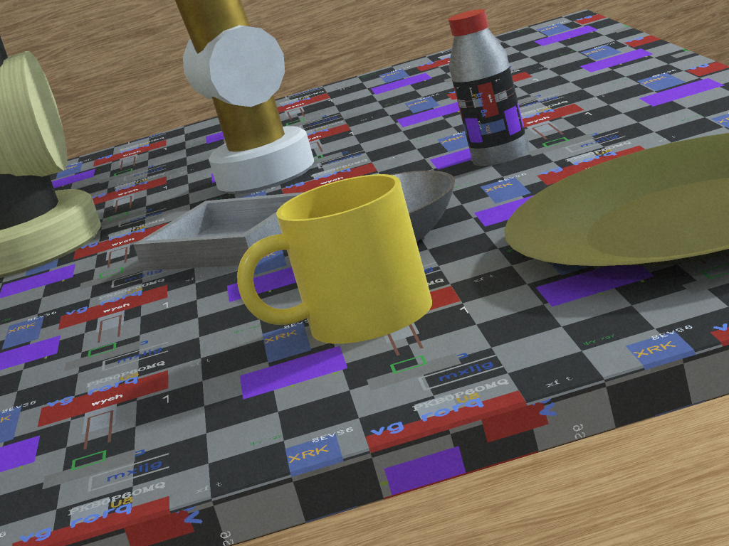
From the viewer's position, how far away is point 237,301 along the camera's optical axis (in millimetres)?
1028

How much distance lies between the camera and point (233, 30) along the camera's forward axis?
1.27 metres

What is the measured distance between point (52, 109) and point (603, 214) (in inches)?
22.11

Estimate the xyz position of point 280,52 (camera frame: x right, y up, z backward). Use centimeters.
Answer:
(-7.4, 19.4, -129.5)

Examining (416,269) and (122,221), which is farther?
(122,221)

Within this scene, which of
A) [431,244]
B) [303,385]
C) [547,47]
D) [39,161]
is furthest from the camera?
[547,47]

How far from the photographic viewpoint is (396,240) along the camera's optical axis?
0.88m

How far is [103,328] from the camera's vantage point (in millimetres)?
1050

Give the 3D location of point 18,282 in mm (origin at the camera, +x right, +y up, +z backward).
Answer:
(-290, -8, -1233)

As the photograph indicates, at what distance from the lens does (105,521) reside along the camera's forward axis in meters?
0.75

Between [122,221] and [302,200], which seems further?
[122,221]

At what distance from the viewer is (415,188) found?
1.09m

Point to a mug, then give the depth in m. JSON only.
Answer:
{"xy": [345, 261], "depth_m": 0.874}

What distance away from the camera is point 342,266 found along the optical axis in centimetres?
87.5

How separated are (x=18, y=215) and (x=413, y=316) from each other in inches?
20.01

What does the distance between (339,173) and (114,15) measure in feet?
6.64

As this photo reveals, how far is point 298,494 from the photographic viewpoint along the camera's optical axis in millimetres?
745

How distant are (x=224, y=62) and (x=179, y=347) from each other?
38.4 centimetres
